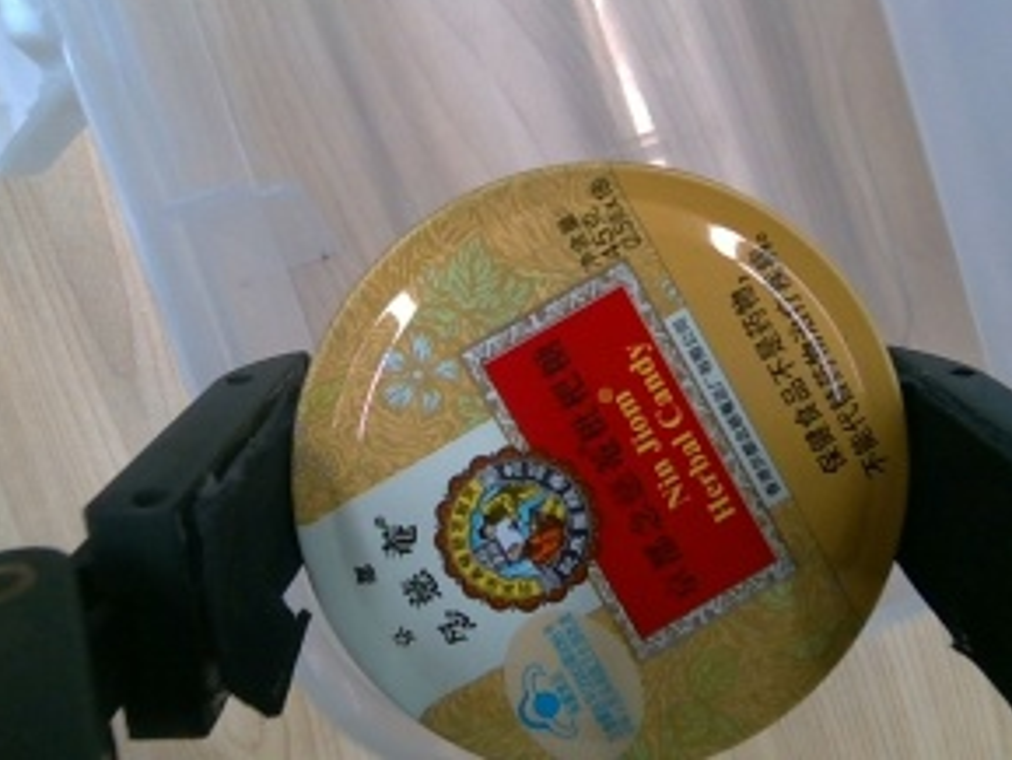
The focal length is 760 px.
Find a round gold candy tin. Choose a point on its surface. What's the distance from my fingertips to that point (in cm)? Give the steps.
Where the fingertips would meet: at (587, 384), depth ~ 11.2 cm
Round gold candy tin: at (597, 481), depth ~ 8.1 cm
Forward = object depth - fingertip depth = 8.1 - 11.2 = -3.1 cm
Right of the fingertips ~ -0.1 cm
Down from the fingertips ~ 0.8 cm
Distance = sqrt(forward**2 + right**2 + down**2) = sqrt((-3.1)**2 + (-0.1)**2 + 0.8**2) = 3.2 cm
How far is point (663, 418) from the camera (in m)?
0.081
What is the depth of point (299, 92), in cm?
20.8
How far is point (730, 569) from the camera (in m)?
0.082
